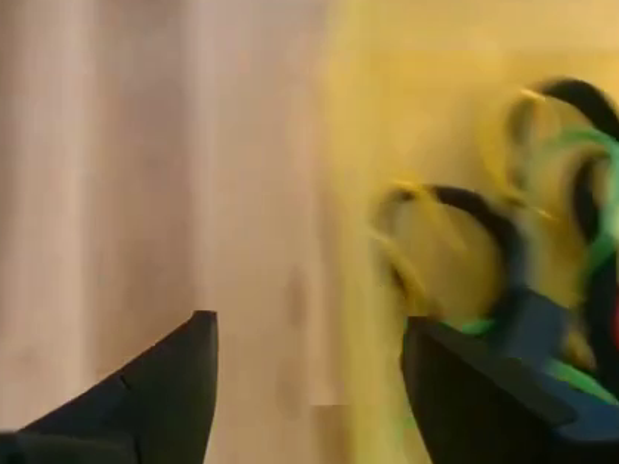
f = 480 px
(1) camera to the spot at <562, 209> distance pls
(in centimetres) Leave out the unit.
Solution: 20.9
(2) camera to the spot at <412, 436> distance pls
(in centimetres) Leave out the unit.
Solution: 19.4
(3) camera to the spot at <460, 55> distance pls
(in centimetres) Leave out the unit.
Solution: 22.6
(4) camera to the spot at <200, 92> distance pls
(in centimetres) Leave out the unit.
Solution: 20.1
